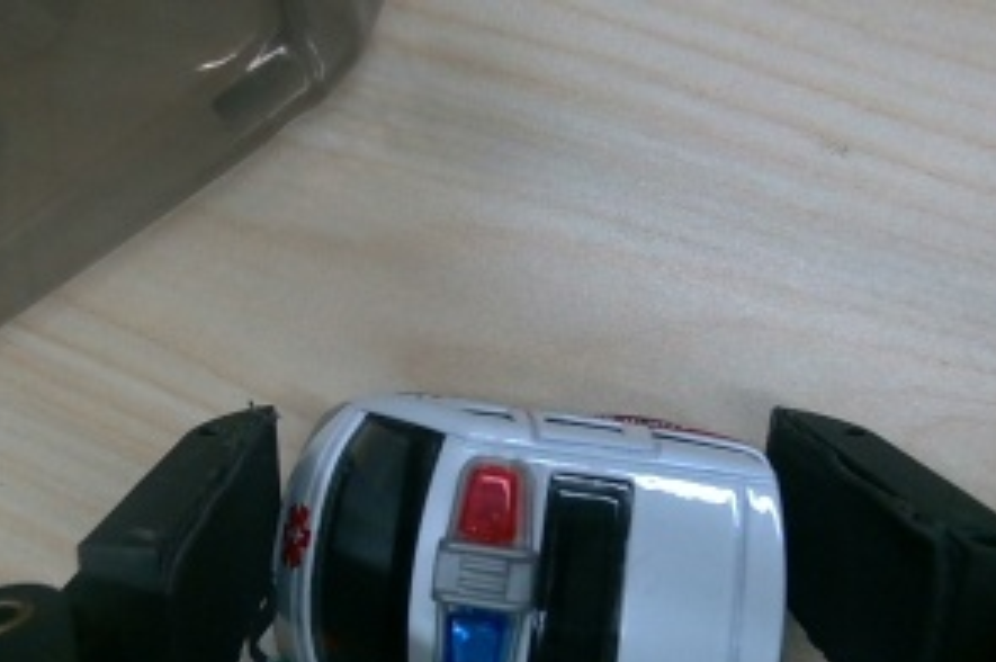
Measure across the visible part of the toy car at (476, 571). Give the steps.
True span ~ 5.0 cm
Opposite edges: (277, 547), (783, 608)
Span in the image = sqrt((783 - 277)**2 + (608 - 547)**2) = 510 px
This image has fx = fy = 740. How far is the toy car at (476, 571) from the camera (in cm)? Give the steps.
Depth = focal length * true span / span in the image = 740 * 5.0 / 510 = 7.3 cm
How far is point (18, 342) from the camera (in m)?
0.12
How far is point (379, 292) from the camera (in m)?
0.12
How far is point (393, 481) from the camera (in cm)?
7.3
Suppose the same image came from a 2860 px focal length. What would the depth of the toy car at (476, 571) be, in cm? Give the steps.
Depth = focal length * true span / span in the image = 2860 * 5.0 / 510 = 28.0 cm
